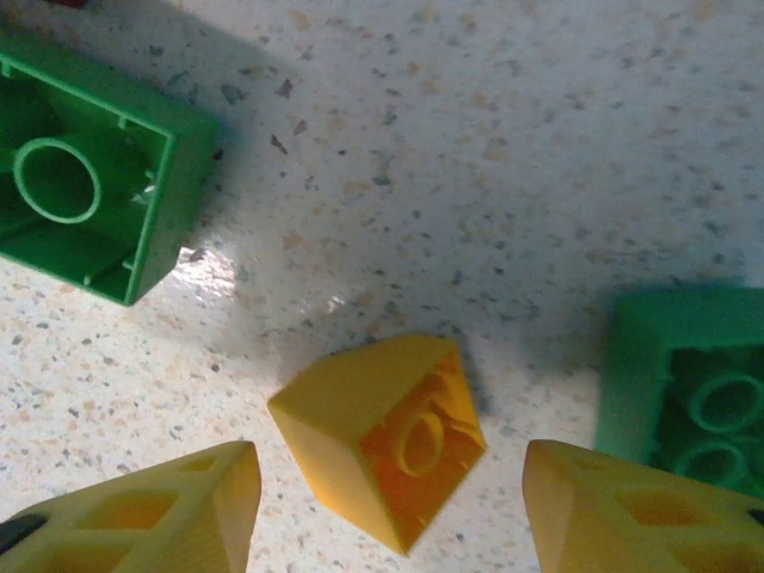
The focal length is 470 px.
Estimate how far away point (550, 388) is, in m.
0.111
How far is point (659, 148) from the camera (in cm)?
8.9
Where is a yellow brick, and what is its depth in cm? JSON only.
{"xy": [382, 443], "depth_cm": 8.9}
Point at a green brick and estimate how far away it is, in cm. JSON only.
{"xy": [97, 179], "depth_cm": 7.1}
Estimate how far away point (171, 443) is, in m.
0.120
